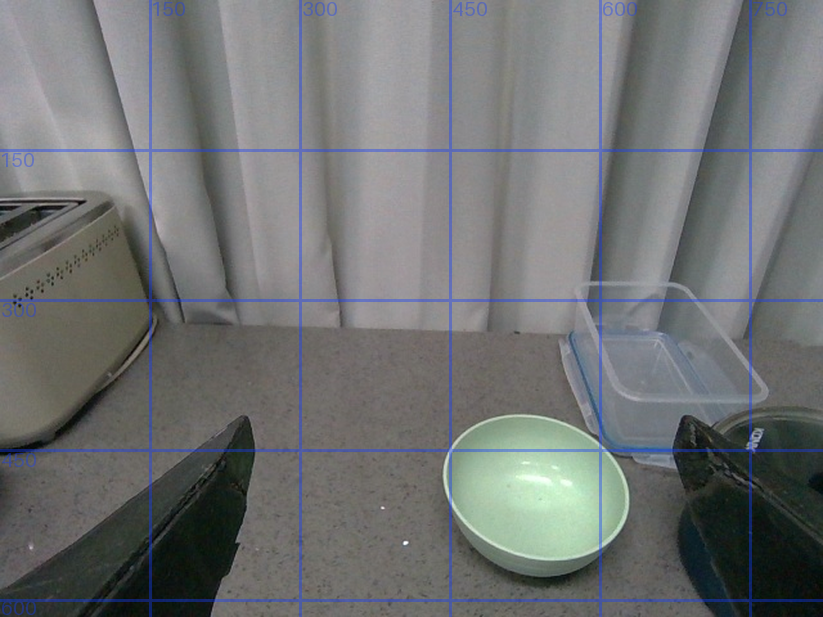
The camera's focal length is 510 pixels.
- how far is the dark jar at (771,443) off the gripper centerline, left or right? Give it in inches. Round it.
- right by 11 inches
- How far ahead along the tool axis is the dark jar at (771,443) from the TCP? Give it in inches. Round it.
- 8 inches
